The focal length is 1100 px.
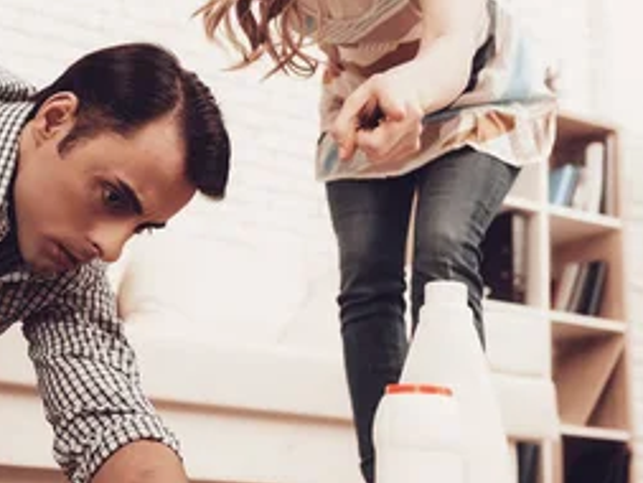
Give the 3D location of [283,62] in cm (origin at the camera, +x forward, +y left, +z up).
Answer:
(147, 5, 24)

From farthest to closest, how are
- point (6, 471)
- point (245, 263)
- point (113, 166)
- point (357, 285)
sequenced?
point (245, 263)
point (6, 471)
point (357, 285)
point (113, 166)

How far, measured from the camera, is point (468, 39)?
4.06 feet

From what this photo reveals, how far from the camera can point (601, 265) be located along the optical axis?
12.0ft

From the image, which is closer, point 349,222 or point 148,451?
point 148,451

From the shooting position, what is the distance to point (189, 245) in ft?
9.49

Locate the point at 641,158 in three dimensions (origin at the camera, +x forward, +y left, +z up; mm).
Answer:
(4081, -1148, 302)

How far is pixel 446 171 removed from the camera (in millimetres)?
1458

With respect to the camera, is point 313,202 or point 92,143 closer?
point 92,143

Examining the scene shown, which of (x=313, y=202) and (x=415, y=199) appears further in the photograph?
(x=313, y=202)

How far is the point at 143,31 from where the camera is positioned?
10.6 feet

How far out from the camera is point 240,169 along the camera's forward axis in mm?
3320

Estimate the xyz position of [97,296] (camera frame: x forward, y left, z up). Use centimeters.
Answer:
(124, 25, -6)

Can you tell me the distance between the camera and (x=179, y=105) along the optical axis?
1.12 metres

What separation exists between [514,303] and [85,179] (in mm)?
2449

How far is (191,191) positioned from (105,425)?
0.26 metres

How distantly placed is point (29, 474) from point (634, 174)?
2595 mm

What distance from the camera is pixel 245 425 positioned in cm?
246

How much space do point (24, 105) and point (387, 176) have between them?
1.79ft

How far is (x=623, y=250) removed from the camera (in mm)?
3651

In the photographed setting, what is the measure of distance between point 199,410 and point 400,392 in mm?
1576

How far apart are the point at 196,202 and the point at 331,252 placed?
480 millimetres

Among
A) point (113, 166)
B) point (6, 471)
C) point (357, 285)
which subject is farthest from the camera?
point (6, 471)
